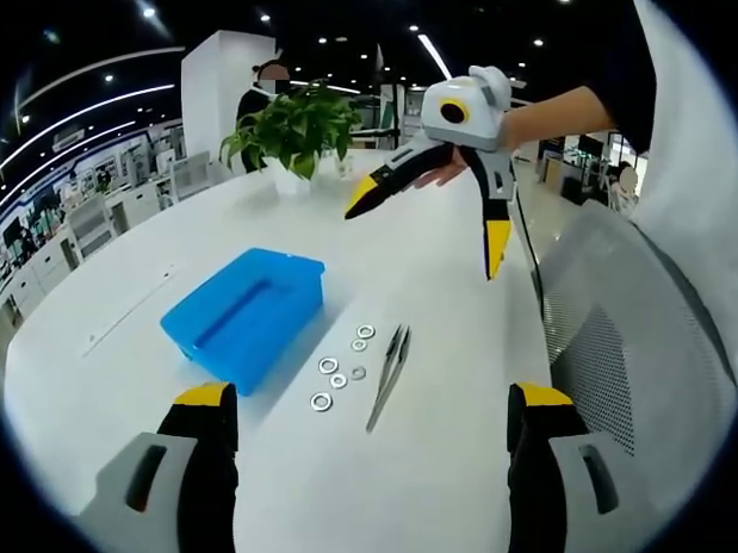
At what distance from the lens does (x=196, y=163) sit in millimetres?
1925

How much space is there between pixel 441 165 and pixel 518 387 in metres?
0.231

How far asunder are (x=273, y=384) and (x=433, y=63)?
226.84 inches

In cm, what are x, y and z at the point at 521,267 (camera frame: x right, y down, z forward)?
(25.6, -1.4, 36.8)

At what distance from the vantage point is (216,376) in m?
0.190

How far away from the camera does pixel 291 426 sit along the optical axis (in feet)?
0.570

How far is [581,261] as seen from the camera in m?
0.270

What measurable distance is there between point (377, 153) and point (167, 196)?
2141 mm

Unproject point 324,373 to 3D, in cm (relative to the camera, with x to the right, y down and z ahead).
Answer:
(-4.1, 9.1, 22.0)

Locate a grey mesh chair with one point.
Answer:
(628, 346)

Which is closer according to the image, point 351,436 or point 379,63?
point 351,436

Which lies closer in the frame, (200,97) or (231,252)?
(231,252)

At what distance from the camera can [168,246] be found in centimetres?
45.7

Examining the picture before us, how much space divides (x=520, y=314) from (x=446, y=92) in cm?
26.7

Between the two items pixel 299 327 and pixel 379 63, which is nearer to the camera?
pixel 299 327

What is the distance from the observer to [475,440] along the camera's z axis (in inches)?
6.22

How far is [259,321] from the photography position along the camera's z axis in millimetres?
272

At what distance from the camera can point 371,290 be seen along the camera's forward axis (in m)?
0.326
